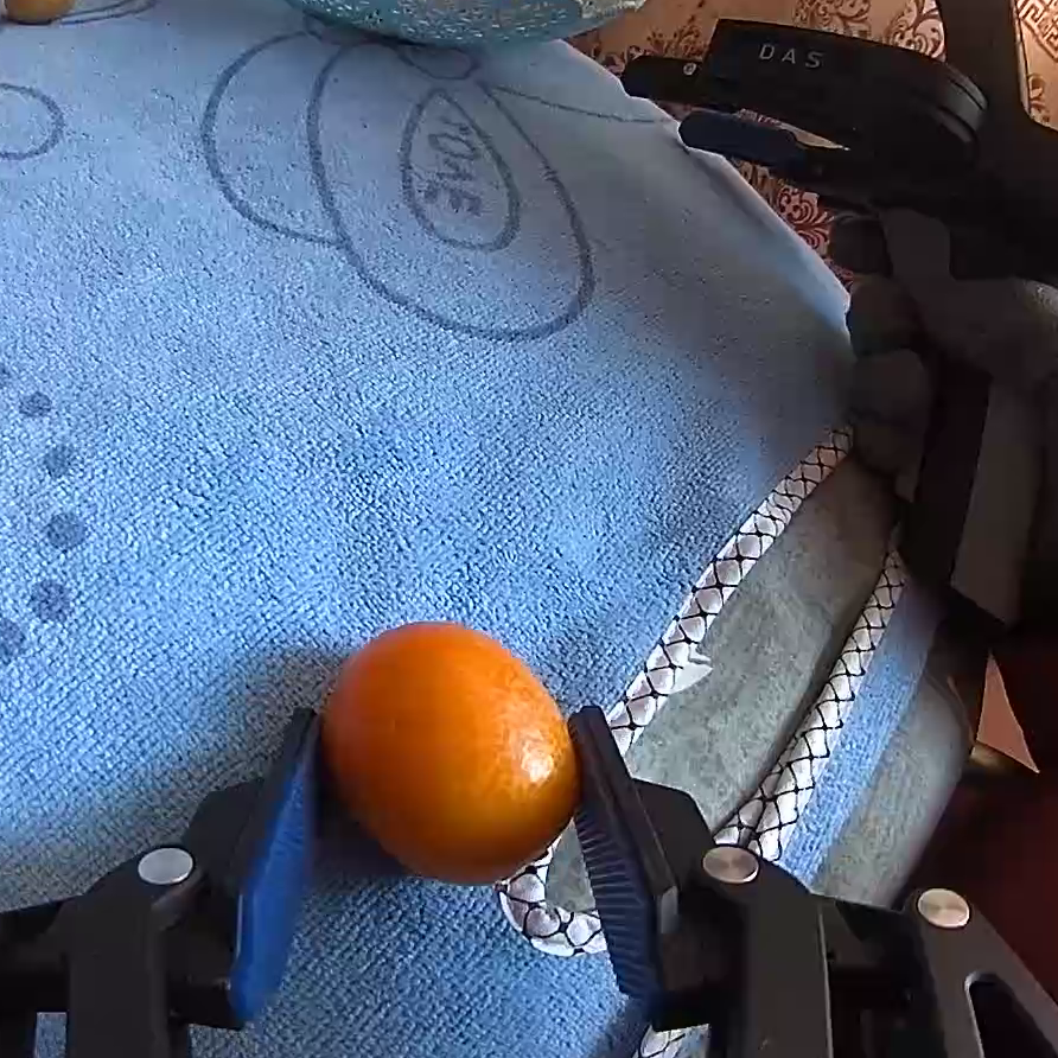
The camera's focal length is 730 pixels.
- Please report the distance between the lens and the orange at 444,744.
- It's about 10cm away.
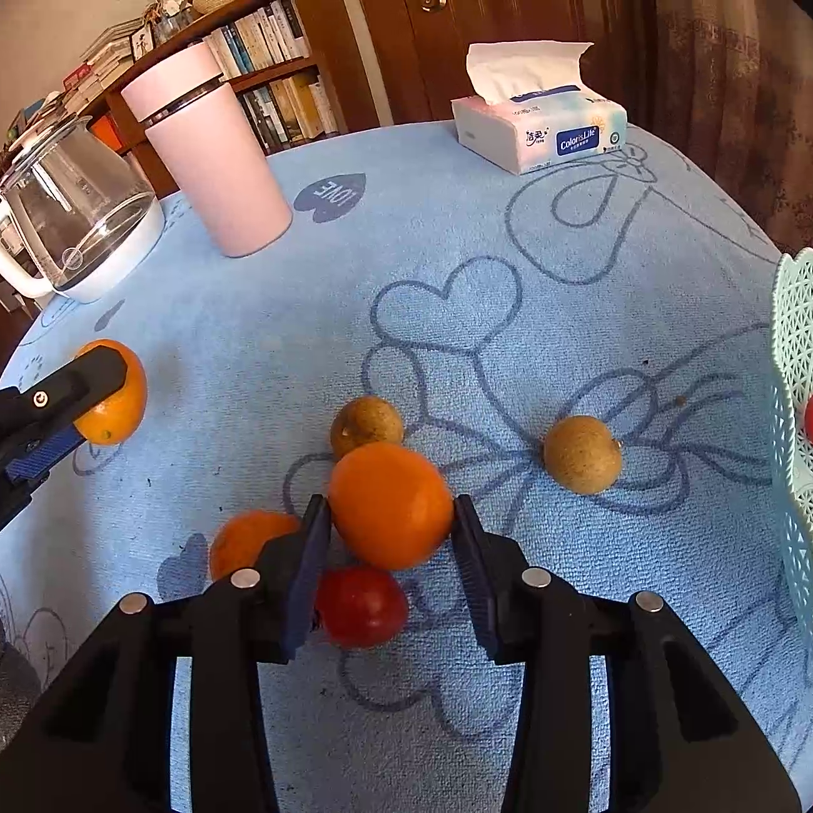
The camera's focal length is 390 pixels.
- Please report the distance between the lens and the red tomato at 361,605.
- It's about 10cm away.
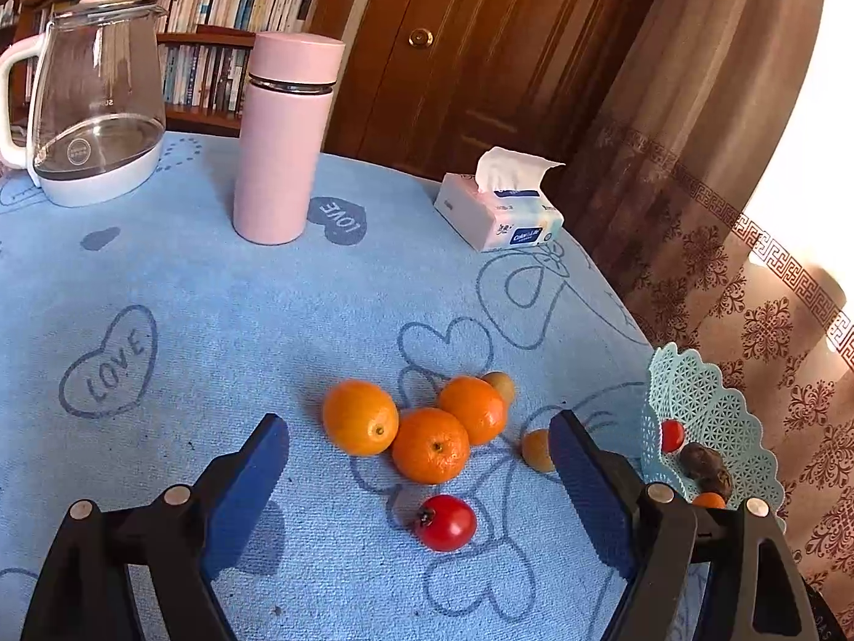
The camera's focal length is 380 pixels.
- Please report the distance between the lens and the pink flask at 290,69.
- It's about 19cm away.
